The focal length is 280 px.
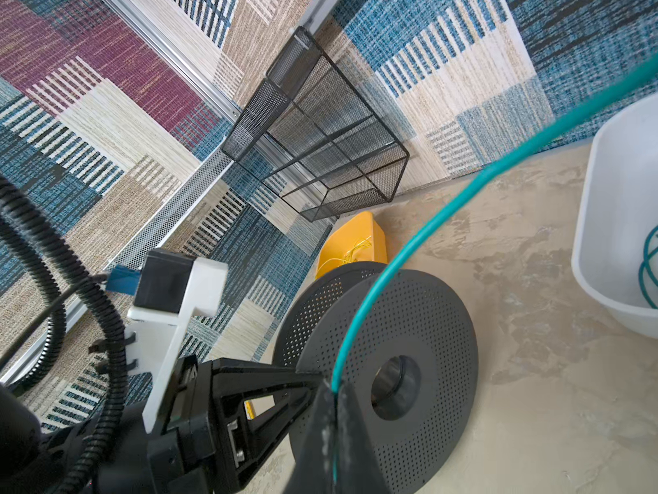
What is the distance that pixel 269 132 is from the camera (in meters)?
0.739

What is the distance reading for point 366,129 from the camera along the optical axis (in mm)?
604

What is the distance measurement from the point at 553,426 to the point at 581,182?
0.946ft

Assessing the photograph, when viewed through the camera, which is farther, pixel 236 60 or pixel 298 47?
pixel 236 60

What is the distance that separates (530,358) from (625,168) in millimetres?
233

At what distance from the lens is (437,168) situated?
0.605 meters

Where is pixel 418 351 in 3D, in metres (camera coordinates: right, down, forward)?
(0.080, 0.088, 0.249)

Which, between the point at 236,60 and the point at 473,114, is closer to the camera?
the point at 473,114

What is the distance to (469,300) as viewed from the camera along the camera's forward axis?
38.1 cm

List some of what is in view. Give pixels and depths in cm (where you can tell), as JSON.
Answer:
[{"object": "ribbed black hose", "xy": [29, 232]}, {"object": "white tub", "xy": [629, 162], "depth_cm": 30.9}]

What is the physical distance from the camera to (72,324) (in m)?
0.582

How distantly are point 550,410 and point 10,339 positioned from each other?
0.873 m

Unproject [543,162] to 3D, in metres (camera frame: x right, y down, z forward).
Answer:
(0.333, -0.123, 0.422)

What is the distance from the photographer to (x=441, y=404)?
262mm

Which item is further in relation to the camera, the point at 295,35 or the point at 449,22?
the point at 295,35

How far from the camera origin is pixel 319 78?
58.1cm

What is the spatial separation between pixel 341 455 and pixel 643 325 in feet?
0.950

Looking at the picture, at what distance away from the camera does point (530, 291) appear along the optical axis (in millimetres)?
327
